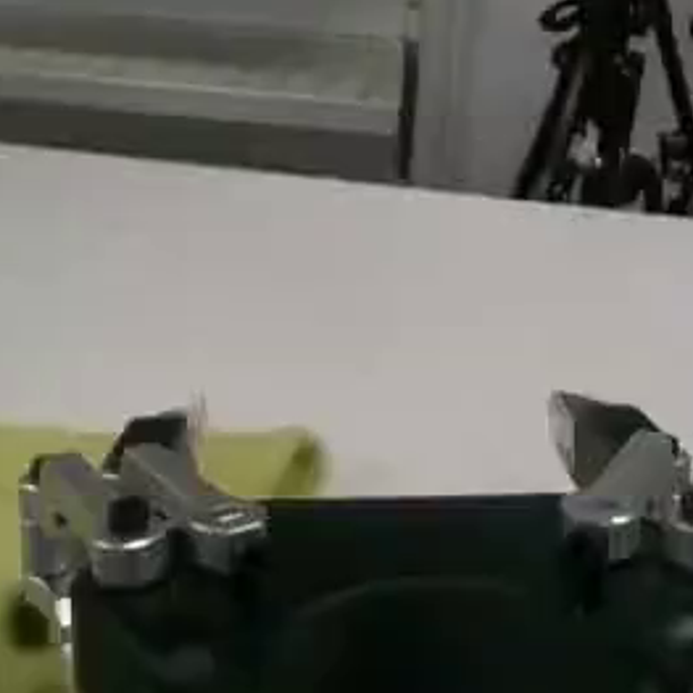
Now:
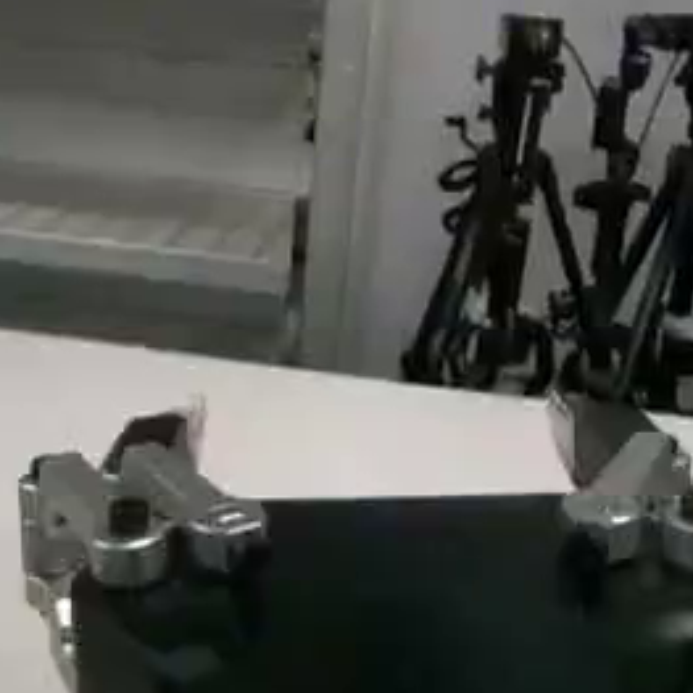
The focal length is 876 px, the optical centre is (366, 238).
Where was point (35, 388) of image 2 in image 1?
[177, 217]
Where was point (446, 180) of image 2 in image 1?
[549, 20]
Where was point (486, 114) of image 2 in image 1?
out of view
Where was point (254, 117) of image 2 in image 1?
out of view
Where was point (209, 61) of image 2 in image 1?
out of view
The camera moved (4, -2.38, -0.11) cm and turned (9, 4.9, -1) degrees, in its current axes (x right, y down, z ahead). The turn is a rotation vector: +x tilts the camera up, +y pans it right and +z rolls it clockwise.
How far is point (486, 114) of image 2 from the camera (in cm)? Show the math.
Same point in image 1: out of view, so can't triangulate
Depth ≈ 119.4 cm
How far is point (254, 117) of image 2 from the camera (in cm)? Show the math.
Same point in image 1: out of view, so can't triangulate
Depth ≈ 142.0 cm
